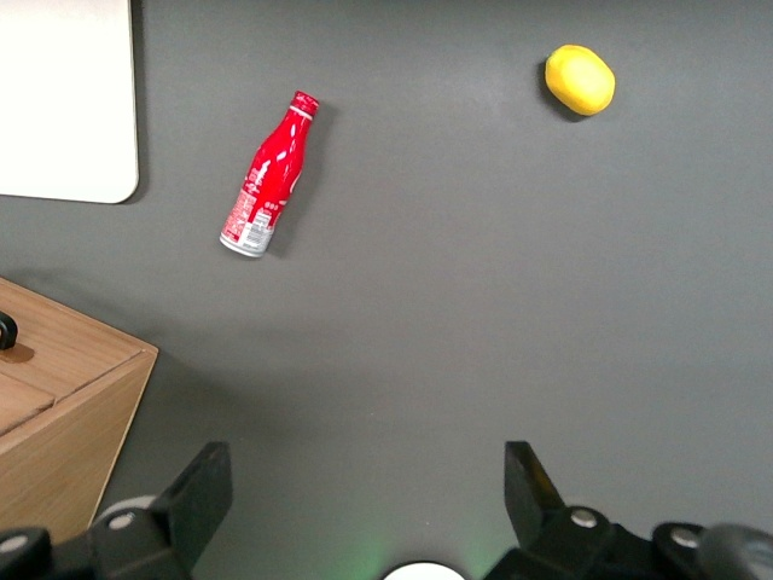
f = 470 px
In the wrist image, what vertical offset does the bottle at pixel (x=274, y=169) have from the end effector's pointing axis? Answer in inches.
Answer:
5.4 up
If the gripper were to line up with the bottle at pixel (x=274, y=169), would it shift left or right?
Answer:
left
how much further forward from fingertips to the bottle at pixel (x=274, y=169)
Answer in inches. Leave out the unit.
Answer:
14.5
